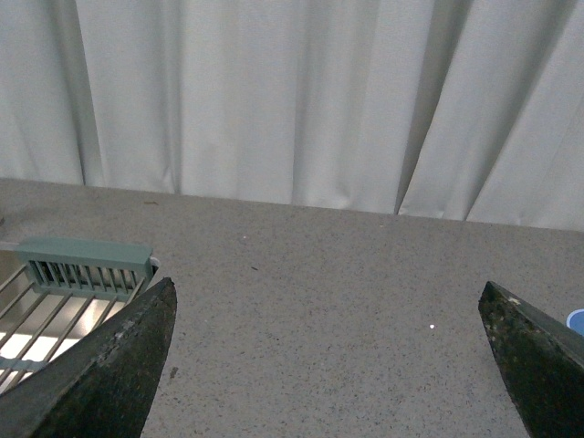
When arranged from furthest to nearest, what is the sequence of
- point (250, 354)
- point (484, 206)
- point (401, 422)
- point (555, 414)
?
point (484, 206)
point (250, 354)
point (401, 422)
point (555, 414)

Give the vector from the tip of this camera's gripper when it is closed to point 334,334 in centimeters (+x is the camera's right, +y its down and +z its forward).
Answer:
(4.2, 10.9, 33.1)

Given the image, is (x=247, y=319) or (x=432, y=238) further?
(x=432, y=238)

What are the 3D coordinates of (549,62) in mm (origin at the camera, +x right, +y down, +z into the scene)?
(355, -223, 496)

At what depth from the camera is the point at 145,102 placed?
583 millimetres

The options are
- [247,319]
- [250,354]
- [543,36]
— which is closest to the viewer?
[250,354]

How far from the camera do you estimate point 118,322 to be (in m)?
0.078

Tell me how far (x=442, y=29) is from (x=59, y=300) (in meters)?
0.643

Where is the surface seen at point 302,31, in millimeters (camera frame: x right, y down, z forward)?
(15, -272, 510)

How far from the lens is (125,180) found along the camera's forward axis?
659 millimetres

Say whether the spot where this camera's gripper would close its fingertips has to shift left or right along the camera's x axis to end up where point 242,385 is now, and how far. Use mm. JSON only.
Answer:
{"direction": "left", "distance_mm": 59}

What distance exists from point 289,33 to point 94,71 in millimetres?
300

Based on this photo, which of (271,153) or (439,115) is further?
(271,153)

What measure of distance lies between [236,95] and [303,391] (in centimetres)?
43.0

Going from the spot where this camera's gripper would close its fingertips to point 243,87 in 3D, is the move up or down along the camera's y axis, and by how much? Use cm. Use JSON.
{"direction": "up", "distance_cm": 23.0}

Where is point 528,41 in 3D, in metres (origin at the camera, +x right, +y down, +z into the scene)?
(0.332, -0.256, 0.505)

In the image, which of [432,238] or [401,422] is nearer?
[401,422]

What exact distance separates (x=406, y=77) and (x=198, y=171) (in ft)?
1.225

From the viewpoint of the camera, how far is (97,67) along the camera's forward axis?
54.3 centimetres

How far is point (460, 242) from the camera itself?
61.1 centimetres

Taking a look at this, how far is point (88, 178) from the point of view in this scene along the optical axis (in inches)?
26.63

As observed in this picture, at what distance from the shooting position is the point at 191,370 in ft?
1.245

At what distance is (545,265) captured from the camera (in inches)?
22.68

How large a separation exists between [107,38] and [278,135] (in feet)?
0.936

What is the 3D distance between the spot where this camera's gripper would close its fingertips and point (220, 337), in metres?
0.345

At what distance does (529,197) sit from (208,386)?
0.598m

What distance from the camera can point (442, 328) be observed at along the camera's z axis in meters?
0.453
